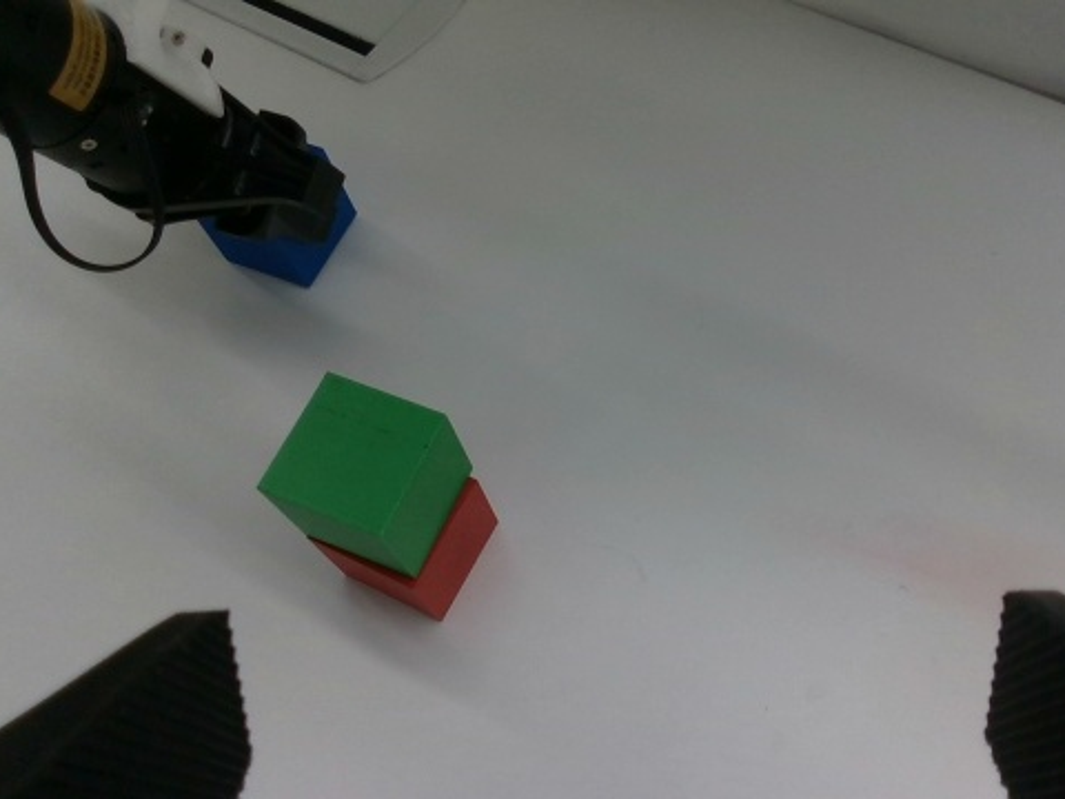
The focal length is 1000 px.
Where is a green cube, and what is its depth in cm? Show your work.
Pixel: (367, 473)
Edges: (292, 433), (449, 512)
Size in the image = √((449 - 292)² + (512 - 433)²) = 176 px
True size ≈ 6.4 cm
Distance from the camera = focal length · true size / size in the image = 1000 · 6.4 / 176 = 36.4 cm
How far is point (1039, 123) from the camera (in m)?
0.504
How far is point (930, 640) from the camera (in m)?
0.396
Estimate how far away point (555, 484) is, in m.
0.439
